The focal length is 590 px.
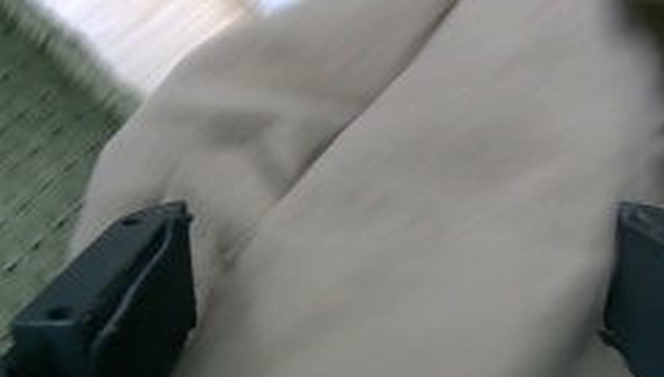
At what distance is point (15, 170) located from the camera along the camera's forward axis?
0.994 ft

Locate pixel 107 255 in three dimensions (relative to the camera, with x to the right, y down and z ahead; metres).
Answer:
(-0.032, 0.010, 0.087)

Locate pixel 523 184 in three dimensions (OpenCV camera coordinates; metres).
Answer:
(0.045, -0.001, 0.136)

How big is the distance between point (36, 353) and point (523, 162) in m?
0.11

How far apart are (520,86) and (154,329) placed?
101 millimetres

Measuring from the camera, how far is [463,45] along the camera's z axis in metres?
0.15

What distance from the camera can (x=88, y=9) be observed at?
33.9 centimetres

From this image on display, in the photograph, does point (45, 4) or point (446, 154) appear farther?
point (45, 4)

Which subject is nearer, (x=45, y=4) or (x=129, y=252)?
(x=129, y=252)

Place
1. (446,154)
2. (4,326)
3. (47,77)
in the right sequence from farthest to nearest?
1. (47,77)
2. (4,326)
3. (446,154)

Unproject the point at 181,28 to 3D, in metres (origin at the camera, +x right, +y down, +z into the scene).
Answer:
(-0.081, -0.086, 0.324)

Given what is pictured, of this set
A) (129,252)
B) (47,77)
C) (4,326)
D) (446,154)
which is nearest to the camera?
(129,252)

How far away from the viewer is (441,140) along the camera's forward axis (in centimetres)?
14.5

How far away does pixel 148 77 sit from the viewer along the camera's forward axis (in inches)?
12.28

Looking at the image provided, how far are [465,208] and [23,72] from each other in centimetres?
28.5

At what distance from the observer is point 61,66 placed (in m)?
0.33

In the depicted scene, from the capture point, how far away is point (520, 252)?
0.413 feet

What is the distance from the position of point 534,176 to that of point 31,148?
0.27 meters

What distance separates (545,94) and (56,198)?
0.24 metres

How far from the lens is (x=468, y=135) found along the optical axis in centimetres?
14.3

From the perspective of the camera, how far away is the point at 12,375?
0.07m
